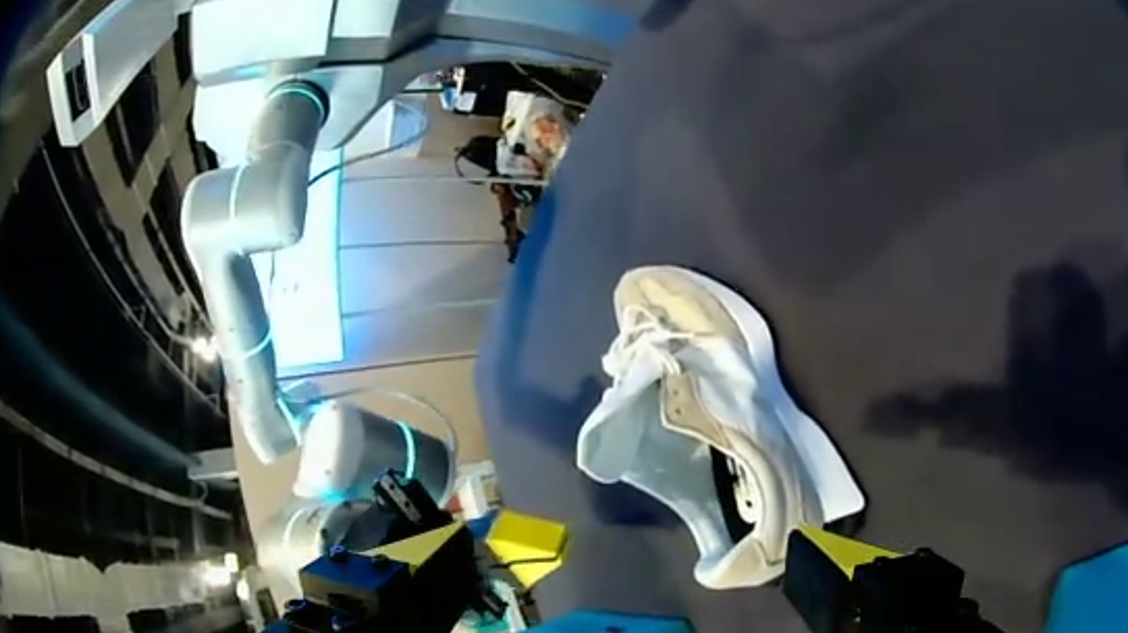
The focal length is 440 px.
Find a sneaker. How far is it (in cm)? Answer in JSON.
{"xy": [688, 420], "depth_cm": 26.5}
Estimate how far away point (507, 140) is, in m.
2.337
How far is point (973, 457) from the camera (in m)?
0.204
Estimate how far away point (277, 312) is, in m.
1.516
